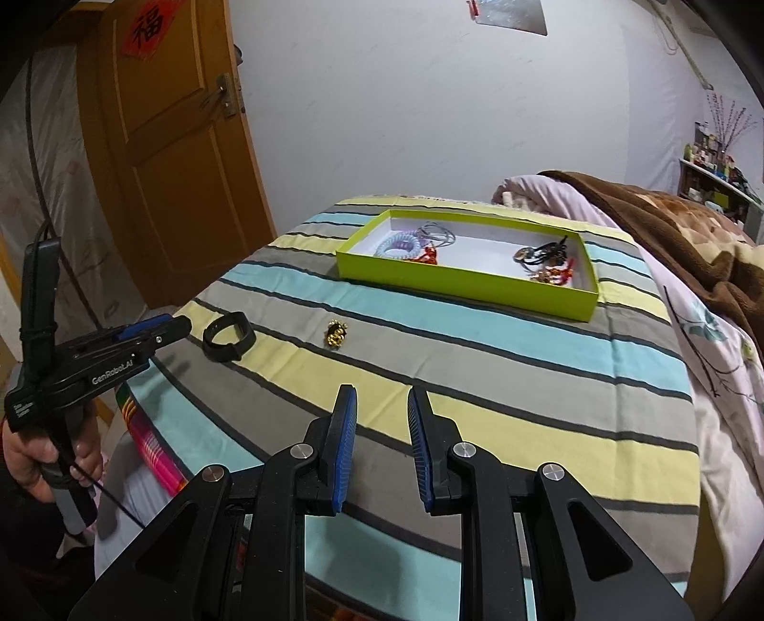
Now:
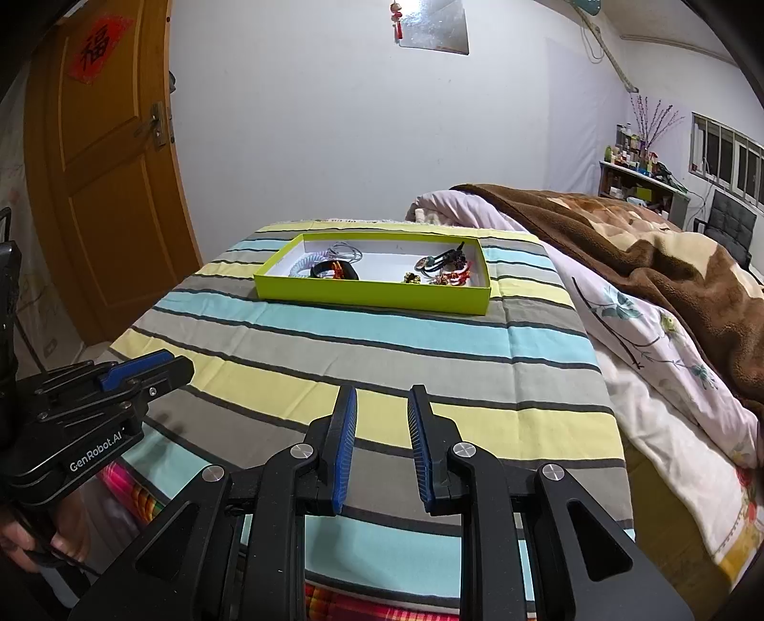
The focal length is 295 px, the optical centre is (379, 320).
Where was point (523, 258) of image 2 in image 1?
[621, 259]
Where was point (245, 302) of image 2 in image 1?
[324, 281]
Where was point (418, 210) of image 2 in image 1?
[506, 194]
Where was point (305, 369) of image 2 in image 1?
[392, 368]
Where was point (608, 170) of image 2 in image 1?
[687, 169]
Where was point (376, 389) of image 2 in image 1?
[476, 401]
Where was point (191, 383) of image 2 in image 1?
[257, 370]
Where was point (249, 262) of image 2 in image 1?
[328, 236]
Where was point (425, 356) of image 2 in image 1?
[525, 365]
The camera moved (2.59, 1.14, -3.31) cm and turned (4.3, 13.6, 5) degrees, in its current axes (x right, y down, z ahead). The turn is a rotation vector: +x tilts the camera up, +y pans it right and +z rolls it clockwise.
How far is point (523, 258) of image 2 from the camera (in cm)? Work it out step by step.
Same point in image 1: (621, 259)
Lens distortion: too large to triangulate
Estimated depth ≈ 40.7 cm
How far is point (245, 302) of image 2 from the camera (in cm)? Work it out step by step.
Same point in image 1: (324, 281)
Lens distortion: too large to triangulate
Estimated depth ≈ 34.7 cm
